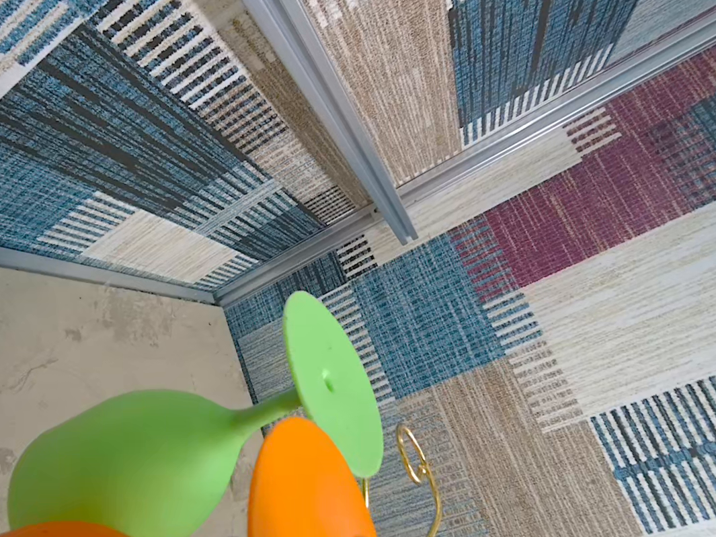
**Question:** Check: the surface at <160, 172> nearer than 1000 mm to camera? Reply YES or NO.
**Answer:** YES

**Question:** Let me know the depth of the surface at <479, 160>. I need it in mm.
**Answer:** 801

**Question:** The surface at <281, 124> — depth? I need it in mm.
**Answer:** 525

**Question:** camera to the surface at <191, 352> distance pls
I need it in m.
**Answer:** 0.688

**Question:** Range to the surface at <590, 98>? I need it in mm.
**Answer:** 773

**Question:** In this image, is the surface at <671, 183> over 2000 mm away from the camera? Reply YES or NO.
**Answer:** NO

